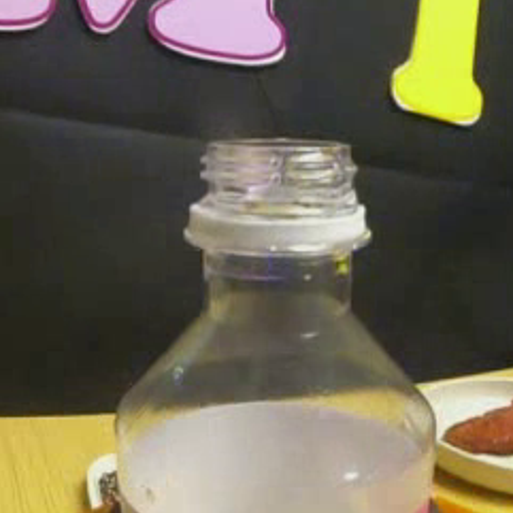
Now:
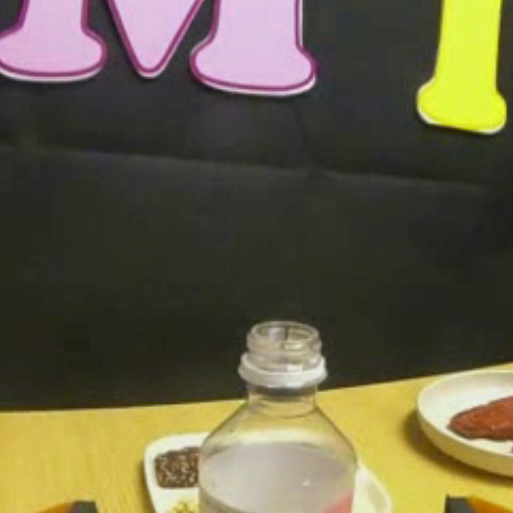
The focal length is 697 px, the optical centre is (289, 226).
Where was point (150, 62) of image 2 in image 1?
[103, 16]
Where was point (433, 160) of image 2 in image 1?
[402, 149]
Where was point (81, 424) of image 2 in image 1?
[7, 437]
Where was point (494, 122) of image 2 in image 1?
[470, 113]
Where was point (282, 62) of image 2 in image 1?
[249, 28]
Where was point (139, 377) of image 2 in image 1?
[75, 381]
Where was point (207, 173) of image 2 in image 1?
[160, 147]
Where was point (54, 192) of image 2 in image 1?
out of view
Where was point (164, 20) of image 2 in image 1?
out of view
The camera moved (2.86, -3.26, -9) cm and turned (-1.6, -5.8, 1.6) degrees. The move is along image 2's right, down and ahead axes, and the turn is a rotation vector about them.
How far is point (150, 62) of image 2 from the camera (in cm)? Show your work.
Match in image 1: (103, 16)
Lens distortion: too large to triangulate
Estimated depth ≈ 65.1 cm
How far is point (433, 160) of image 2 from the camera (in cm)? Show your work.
Match in image 1: (402, 149)
Lens distortion: too large to triangulate
Estimated depth ≈ 85.8 cm
